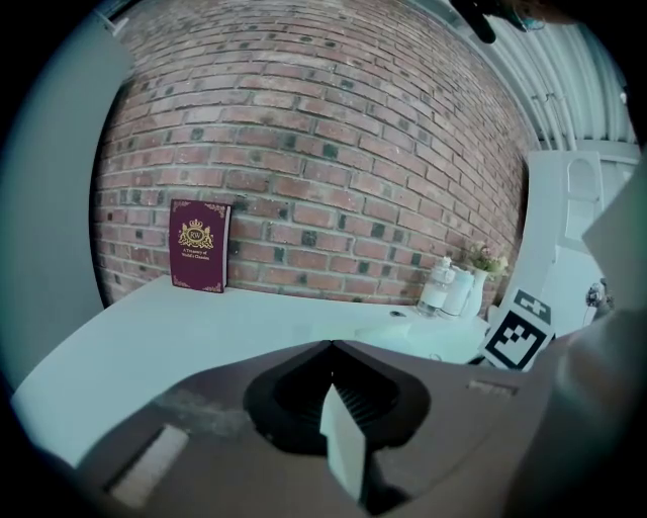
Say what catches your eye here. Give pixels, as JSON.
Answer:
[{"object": "thin white strip", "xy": [342, 445]}]

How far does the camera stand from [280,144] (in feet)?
1.017

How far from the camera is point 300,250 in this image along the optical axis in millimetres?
399

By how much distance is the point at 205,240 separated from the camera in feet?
0.971

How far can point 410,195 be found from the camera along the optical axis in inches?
16.27

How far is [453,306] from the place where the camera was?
1.386 feet

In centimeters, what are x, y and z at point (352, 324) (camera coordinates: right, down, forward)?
(6.1, 15.1, 35.4)

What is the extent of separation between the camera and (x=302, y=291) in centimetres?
43.2

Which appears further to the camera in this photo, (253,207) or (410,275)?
(410,275)

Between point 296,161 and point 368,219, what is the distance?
243 millimetres

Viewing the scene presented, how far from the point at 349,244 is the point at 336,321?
0.208 m

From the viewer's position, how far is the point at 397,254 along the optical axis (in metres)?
0.462

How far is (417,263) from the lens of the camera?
0.488 metres

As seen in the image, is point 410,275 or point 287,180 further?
point 410,275

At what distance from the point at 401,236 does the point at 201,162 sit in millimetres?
602

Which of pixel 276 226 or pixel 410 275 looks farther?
pixel 410 275

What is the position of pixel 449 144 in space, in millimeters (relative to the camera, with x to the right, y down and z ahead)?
(443, -431, 380)

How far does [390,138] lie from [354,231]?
301mm
